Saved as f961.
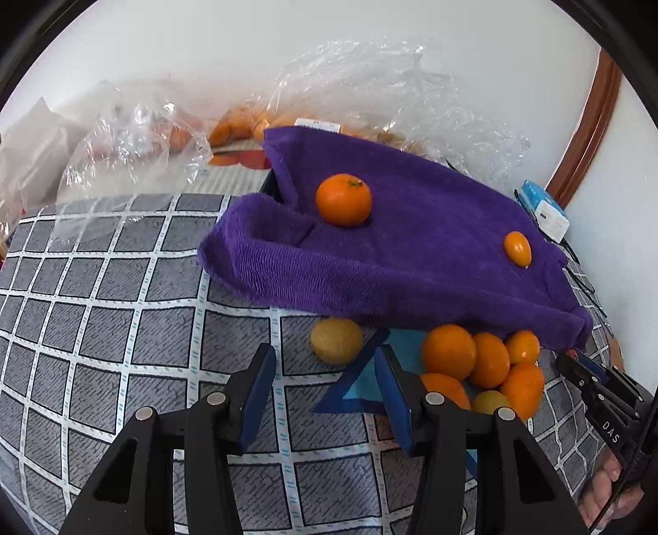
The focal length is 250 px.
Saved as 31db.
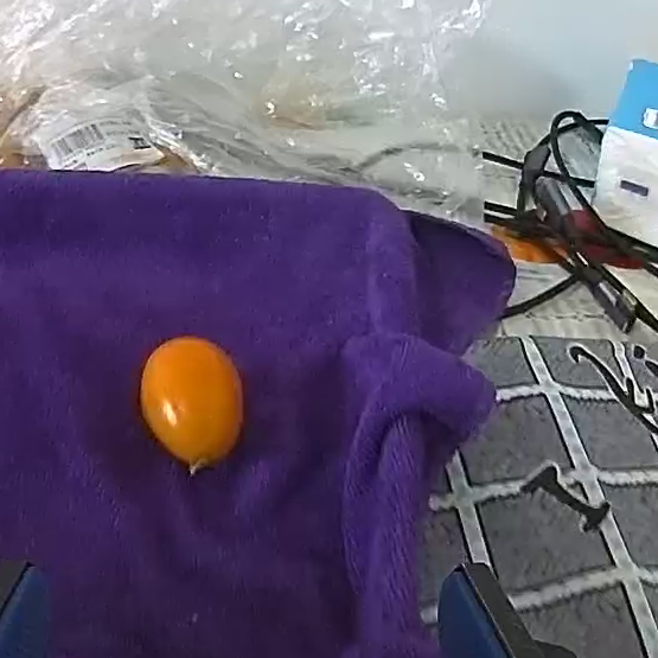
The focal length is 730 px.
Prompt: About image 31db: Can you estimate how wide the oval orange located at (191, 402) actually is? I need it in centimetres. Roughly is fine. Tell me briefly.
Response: Around 4 centimeters across.

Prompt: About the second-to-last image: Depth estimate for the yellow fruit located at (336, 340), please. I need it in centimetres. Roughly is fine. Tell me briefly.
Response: It's 12 centimeters away.

